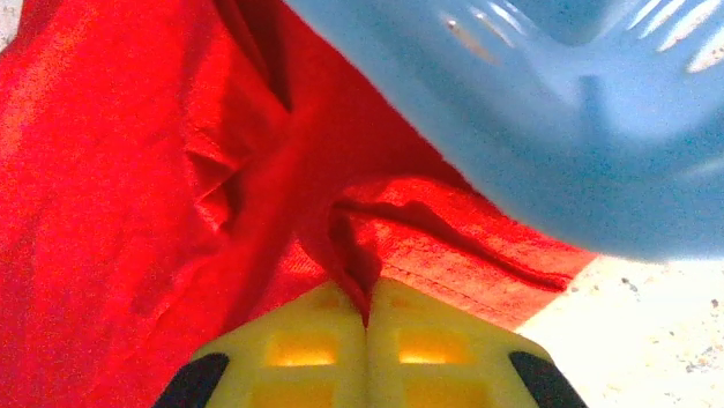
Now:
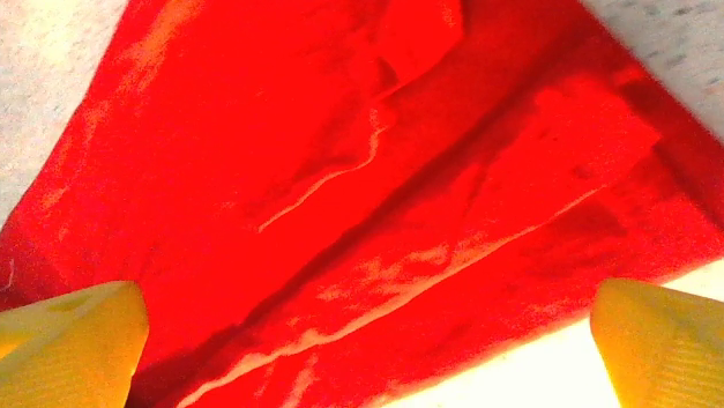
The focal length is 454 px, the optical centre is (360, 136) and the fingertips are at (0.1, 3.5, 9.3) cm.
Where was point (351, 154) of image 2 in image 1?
[206, 244]
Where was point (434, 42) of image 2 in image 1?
[248, 131]
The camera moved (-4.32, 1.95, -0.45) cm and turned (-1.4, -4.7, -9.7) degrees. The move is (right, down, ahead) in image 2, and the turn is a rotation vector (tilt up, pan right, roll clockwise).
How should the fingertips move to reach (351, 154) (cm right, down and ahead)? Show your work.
In image 1: (206, 244)
Lens distortion: small
Corrected for the turn = (206, 244) rotated by (1.4, 4.7, 9.7) degrees = (233, 206)
Parallax in x = 233 − 351 = -118 px
Pixels from centre = 233 − 360 = -127 px
Depth = (focal length × move right − pixels from centre × move ahead) / parallax = (454 × (-4.32) − (-127) × (-0.45)) / (-118) = (-1961.28 − 57.15) / (-118) = -2018.43 / (-118) = 17.1 cm
Right of the camera = (x − centre x) × depth / focal length = (351 − 360) × 17.1 / 454 = -0.3 cm
Down from the camera = (y − centre y) × depth / focal length = (154 − 136) × 17.1 / 454 = 0.7 cm
From the fingertips = (right, down, depth) − fingertips = (-0.3, 0.7, 17.1) − (0.1, 3.5, 9.3) = (-0.4, -2.8, 7.8) cm
Is that point where the fingertips would close? no
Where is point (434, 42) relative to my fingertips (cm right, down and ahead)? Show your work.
In image 1: (248, 131)
Lens distortion: small
Corrected for the turn = (248, 131) rotated by (1.4, 4.7, 9.7) degrees = (290, 105)
Parallax in x = 290 − 434 = -144 px
Pixels from centre = 290 − 360 = -70 px
Depth = (focal length × move right − pixels from centre × move ahead) / parallax = (454 × (-4.32) − (-70) × (-0.45)) / (-144) = (-1961.28 − 31.5) / (-144) = -1992.78 / (-144) = 13.8 cm
Right of the camera = (x − centre x) × depth / focal length = (434 − 360) × 13.8 / 454 = 2.2 cm
Down from the camera = (y − centre y) × depth / focal length = (42 − 136) × 13.8 / 454 = -2.9 cm
From the fingertips = (right, down, depth) − fingertips = (2.2, -2.9, 13.8) − (0.1, 3.5, 9.3) = (2.1, -6.4, 4.5) cm
Is that point where the fingertips would close? no
